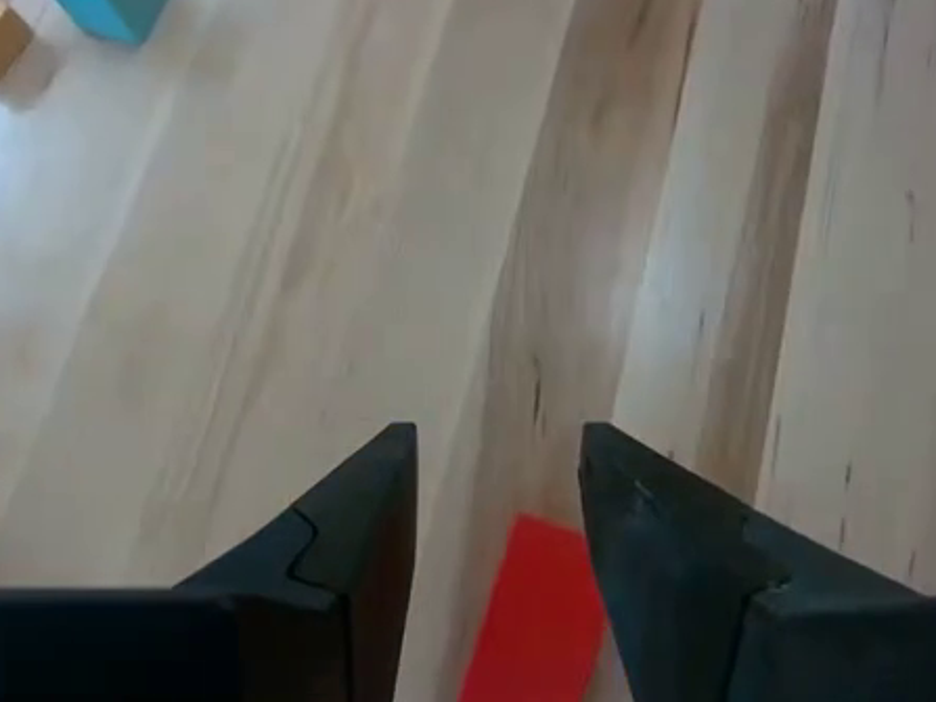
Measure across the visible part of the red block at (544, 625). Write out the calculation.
Actual span: about 3.2 cm
Opposite edges: (485, 609), (602, 642)
Span in the image = sqrt((602 - 485)^2 + (642 - 609)^2) = 122 px
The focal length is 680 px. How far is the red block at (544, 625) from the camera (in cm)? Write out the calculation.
Distance from the camera = focal length * actual span / span in the image = 680 * 3.2 / 122 = 17.8 cm
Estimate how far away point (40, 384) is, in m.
0.23
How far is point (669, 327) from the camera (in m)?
0.21
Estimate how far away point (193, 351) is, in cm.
22.8
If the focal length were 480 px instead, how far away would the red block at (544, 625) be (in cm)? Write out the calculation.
Distance from the camera = focal length * actual span / span in the image = 480 * 3.2 / 122 = 12.6 cm
